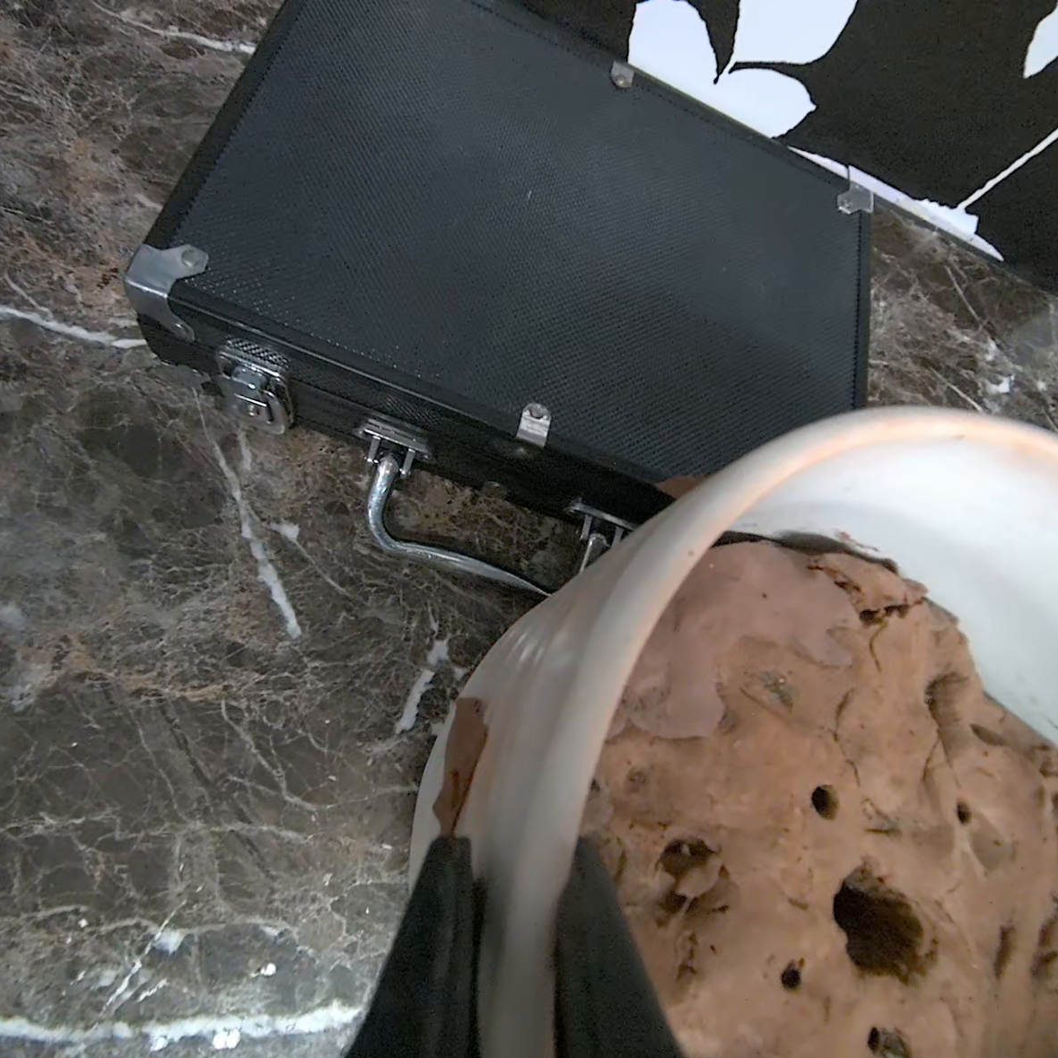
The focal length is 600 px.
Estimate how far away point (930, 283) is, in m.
0.409
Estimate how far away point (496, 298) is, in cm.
23.8
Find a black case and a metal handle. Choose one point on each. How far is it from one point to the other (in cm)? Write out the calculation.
Black case: pixel (467, 226), depth: about 24.3 cm
Metal handle: pixel (431, 555), depth: about 25.9 cm
Offset in the image plane: about 12.6 cm
Depth offset = 25.9 - 24.3 = 1.6 cm
Straight-line distance = sqrt(offset in the image plane^2 + depth offset^2) = sqrt(12.6^2 + 1.6^2) = 12.7 cm
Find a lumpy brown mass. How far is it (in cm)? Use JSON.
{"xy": [837, 824], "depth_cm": 12.8}
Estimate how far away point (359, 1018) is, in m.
0.210
